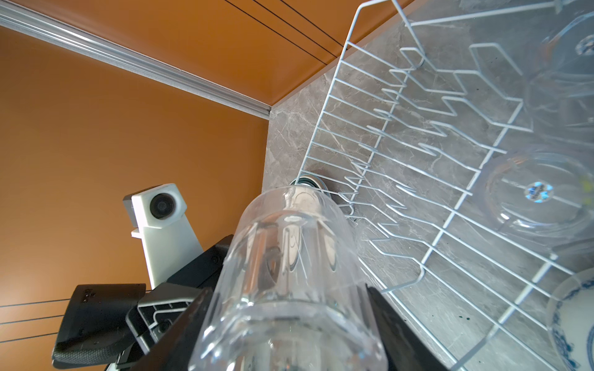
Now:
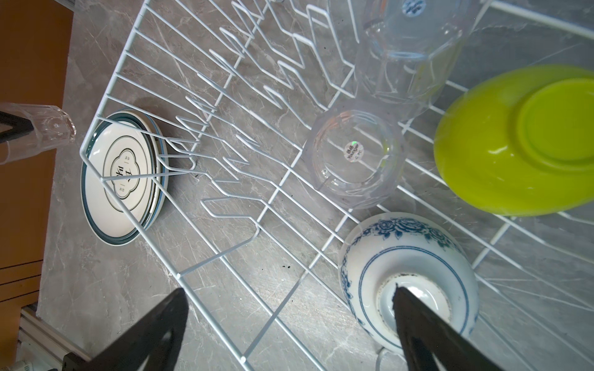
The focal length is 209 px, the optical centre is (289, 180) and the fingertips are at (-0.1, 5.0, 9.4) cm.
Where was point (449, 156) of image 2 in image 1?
out of view
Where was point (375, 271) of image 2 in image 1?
out of view
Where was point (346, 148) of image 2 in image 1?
[528, 189]
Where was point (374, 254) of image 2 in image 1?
out of view
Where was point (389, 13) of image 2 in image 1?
[556, 61]
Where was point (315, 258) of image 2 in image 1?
[506, 313]
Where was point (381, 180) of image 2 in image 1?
[591, 217]
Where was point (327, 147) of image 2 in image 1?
[503, 188]
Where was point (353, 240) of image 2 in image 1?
[565, 294]
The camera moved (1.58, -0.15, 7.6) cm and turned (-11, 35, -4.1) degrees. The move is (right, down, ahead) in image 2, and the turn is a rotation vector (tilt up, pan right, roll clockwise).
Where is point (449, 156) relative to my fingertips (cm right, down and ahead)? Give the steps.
Same point in image 1: out of view, so can't triangulate
Estimated depth ≈ 17.5 cm
Right of the camera ≈ 13.5 cm
Down from the camera ≈ -1.8 cm
From the fingertips = (right, down, depth) - fingertips = (13.5, -1.8, 17.5) - (-0.1, 5.0, 9.4) = (13.6, -6.8, 8.1) cm
Is that point where the fingertips would close? no
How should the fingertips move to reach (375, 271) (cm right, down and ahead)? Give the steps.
Same point in image 1: out of view, so can't triangulate
Estimated depth ≈ 16.7 cm
Right of the camera ≈ 6.9 cm
Down from the camera ≈ 6.9 cm
From the fingertips = (right, down, depth) - fingertips = (6.9, 6.9, 16.7) - (-0.1, 5.0, 9.4) = (7.0, 1.9, 7.3) cm
Is that point where the fingertips would close? no
